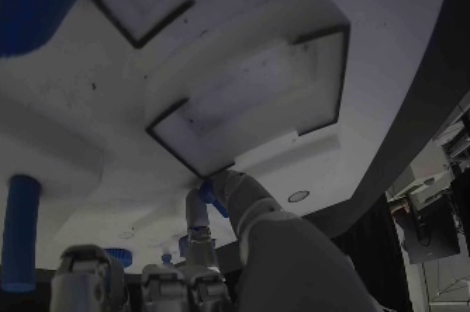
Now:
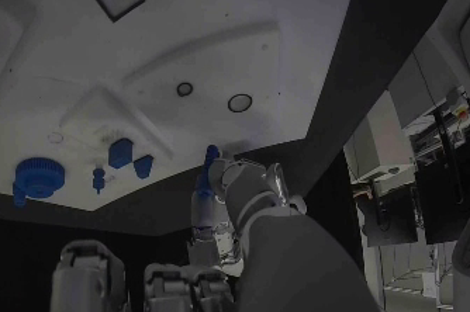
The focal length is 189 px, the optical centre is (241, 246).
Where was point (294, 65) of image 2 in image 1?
[346, 161]
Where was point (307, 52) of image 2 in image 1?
[358, 150]
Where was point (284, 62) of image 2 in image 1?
[338, 161]
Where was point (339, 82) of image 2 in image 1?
[383, 158]
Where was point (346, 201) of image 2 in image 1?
[385, 222]
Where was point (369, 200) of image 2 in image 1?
[407, 214]
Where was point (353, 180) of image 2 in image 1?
[390, 198]
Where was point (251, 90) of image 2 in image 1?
[309, 187]
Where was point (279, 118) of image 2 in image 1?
[328, 195]
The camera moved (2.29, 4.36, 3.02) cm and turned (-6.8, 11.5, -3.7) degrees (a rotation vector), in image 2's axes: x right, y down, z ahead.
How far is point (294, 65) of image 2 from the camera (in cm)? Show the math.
Same point in image 1: (346, 161)
Lens distortion: too large to triangulate
Estimated depth ~ 12.0 cm
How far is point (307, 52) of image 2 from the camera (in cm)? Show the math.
Same point in image 1: (358, 150)
Lens distortion: too large to triangulate
Estimated depth ~ 10.9 cm
